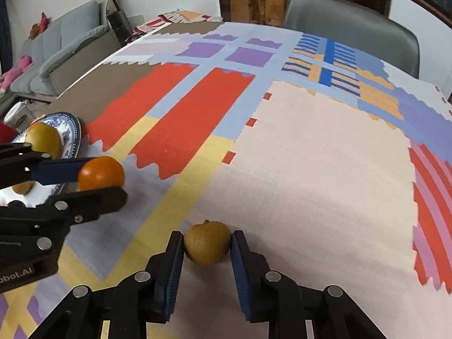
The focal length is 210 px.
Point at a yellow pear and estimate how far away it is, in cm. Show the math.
Position in the image: (206, 240)
Edges: (184, 241), (229, 245)
Span in the image = √((229 − 184)² + (245 − 241)²) = 45 px
Real span ≈ 2.4 cm
Distance from the camera = focal length × real span / span in the image = 210 × 2.4 / 45 = 11.2 cm
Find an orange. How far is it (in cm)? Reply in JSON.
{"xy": [101, 172], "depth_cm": 12.2}
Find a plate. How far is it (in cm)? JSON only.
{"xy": [66, 123], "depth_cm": 22.6}
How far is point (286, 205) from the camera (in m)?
0.146
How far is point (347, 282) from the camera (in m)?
0.108
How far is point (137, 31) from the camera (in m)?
1.070
